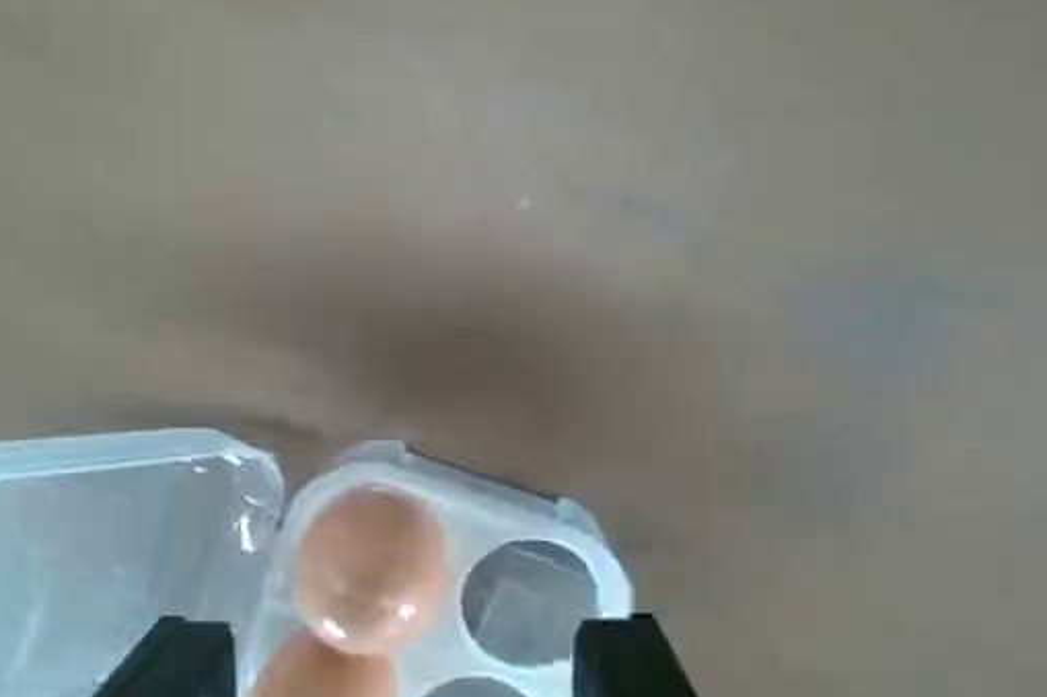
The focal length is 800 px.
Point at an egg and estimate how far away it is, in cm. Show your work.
Pixel: (369, 560)
Edge pixels: (371, 488), (371, 652)
Apparent span = 652 - 488 = 164 px
Actual span: about 4.3 cm
Distance = focal length * actual span / apparent span = 800 * 4.3 / 164 = 21.0 cm
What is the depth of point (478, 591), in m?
0.249
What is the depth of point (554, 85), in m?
0.232
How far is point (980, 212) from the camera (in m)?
0.233
